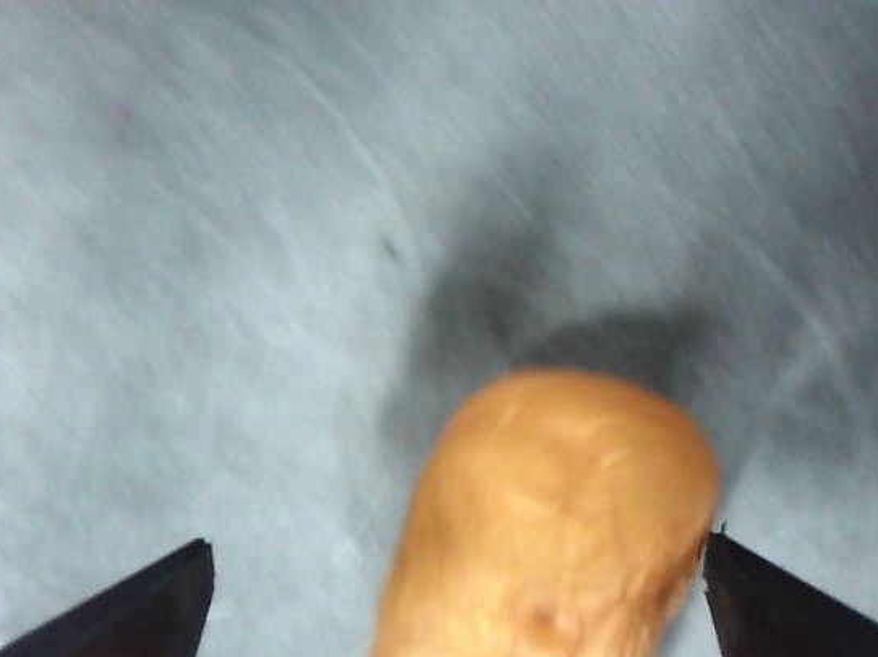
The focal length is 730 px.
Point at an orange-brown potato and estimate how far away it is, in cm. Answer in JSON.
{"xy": [541, 570], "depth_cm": 10.9}
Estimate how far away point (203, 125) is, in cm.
15.4
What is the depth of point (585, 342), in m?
0.145
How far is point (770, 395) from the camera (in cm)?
13.9
